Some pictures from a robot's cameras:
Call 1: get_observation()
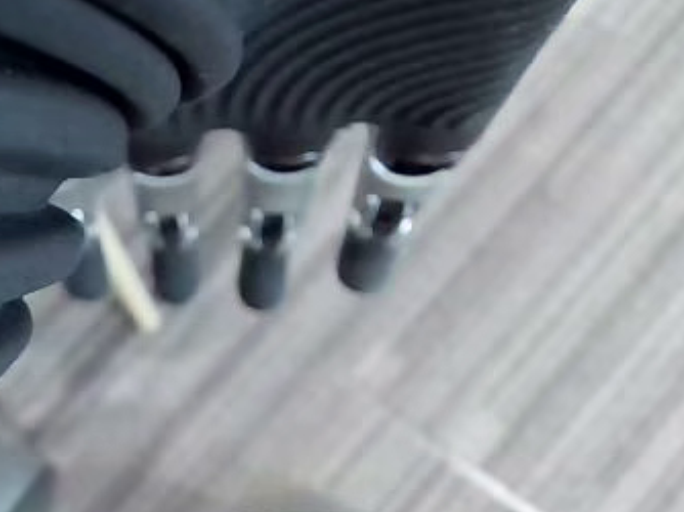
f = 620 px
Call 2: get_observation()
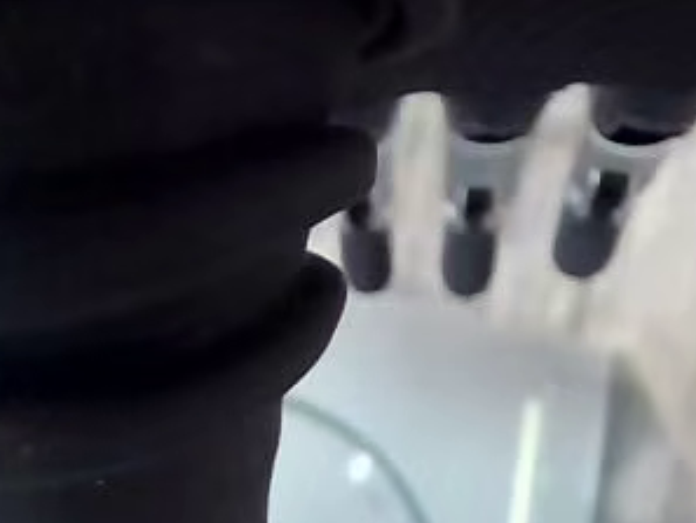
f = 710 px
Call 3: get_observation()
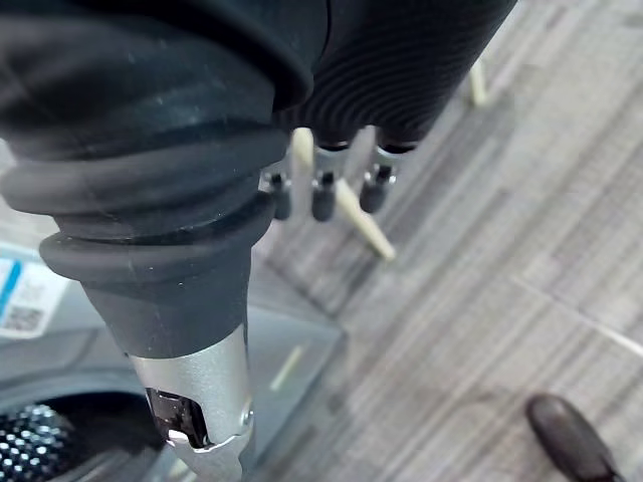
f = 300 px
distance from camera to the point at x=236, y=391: 8 cm
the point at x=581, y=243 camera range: 47 cm
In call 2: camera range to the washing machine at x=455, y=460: 40 cm
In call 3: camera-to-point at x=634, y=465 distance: 38 cm
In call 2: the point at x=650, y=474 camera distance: 56 cm
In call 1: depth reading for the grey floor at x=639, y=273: 66 cm
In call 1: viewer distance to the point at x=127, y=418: 61 cm
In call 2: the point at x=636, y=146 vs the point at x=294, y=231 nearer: the point at x=294, y=231
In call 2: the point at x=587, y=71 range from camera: 10 cm
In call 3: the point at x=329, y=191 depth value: 17 cm
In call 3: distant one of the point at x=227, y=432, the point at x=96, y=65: the point at x=227, y=432
